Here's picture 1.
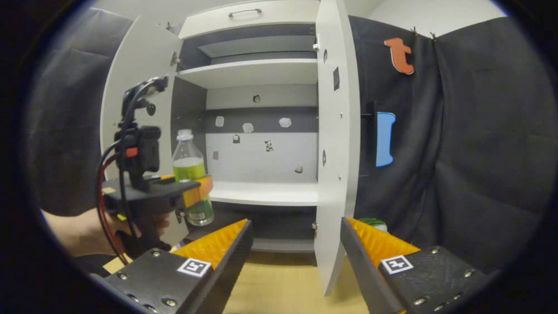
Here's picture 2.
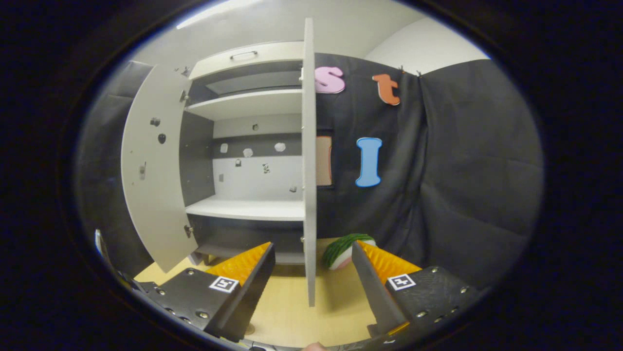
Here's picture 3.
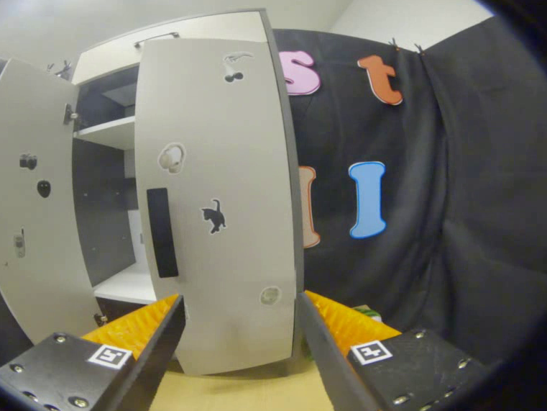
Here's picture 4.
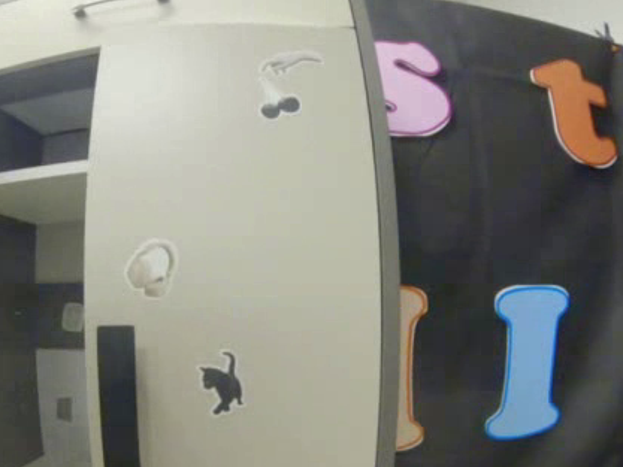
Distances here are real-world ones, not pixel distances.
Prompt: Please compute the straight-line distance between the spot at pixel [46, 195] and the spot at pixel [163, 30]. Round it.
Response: 28 centimeters

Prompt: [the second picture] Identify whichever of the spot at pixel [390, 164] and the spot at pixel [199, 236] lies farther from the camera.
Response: the spot at pixel [390, 164]

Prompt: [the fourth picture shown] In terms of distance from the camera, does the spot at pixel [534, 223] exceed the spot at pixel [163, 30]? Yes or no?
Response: yes

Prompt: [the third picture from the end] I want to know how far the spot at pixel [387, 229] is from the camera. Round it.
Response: 96 centimeters

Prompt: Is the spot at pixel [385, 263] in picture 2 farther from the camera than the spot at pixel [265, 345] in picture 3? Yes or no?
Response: no

